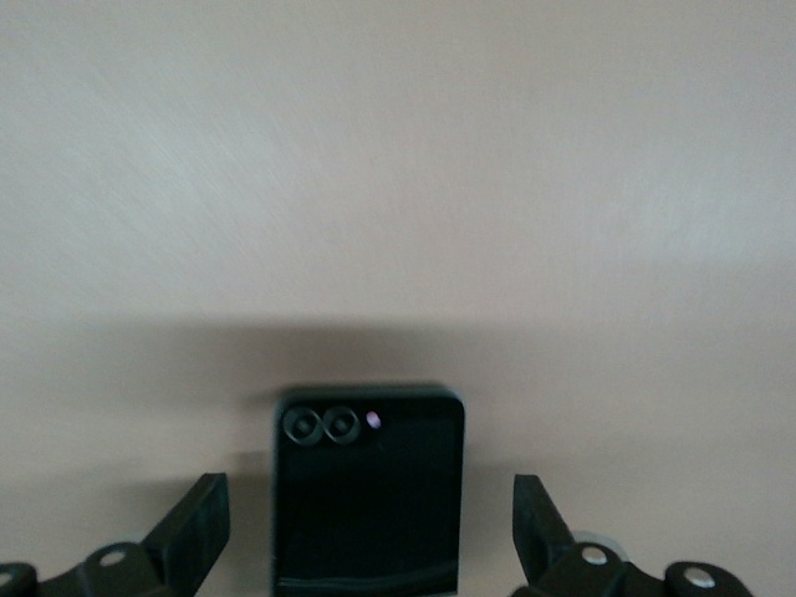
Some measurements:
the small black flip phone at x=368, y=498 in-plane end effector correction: 0.1 inches left, 0.3 inches down
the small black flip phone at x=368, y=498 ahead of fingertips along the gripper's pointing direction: 0.3 inches
